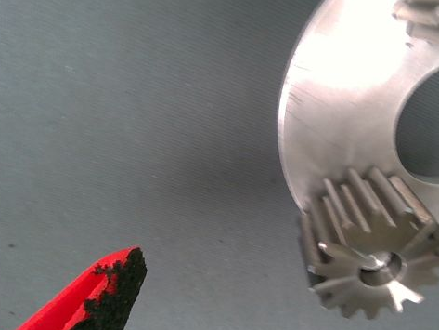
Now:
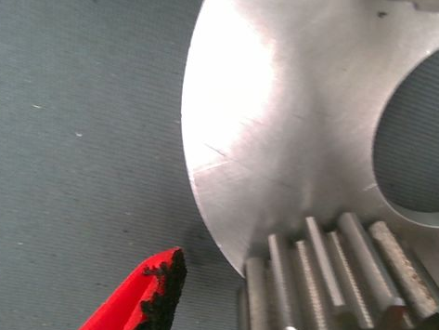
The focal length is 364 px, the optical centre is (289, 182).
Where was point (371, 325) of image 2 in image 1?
[393, 224]
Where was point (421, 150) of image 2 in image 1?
[425, 131]
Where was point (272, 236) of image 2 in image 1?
[327, 180]
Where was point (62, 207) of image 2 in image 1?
[190, 152]
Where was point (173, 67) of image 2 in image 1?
[277, 66]
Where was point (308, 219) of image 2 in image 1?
[351, 170]
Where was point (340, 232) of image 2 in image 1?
[370, 180]
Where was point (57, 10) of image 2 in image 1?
[216, 27]
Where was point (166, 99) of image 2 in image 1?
[270, 85]
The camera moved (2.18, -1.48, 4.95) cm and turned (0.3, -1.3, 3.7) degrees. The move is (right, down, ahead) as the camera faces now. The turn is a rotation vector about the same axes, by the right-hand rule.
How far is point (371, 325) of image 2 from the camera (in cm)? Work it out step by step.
Same point in image 1: (393, 224)
Lens distortion: small
With the camera's turn undone = (393, 224) rotated by (-0.3, 1.3, -3.7) degrees = (405, 219)
Parallax in y = 219 - 325 = -106 px
Pixels from centre = 219 - 182 = 37 px
Depth = (focal length * move down - pixels from centre * move ahead) / parallax = (364 * (-1.48) - 37 * 4.95) / (-106) = (-538.72 - 183.15) / (-106) = -721.87 / (-106) = 6.8 cm
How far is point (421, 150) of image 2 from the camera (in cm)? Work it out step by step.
Same point in image 1: (425, 131)
Lens distortion: small
With the camera's turn undone = (425, 131) rotated by (-0.3, 1.3, -3.7) degrees = (431, 124)
Parallax in y = 124 - 150 = -26 px
Pixels from centre = 124 - 182 = -58 px
Depth = (focal length * move down - pixels from centre * move ahead) / parallax = (364 * (-1.48) - (-58) * 4.95) / (-26) = (-538.72 - (-287.1)) / (-26) = -251.62 / (-26) = 9.7 cm
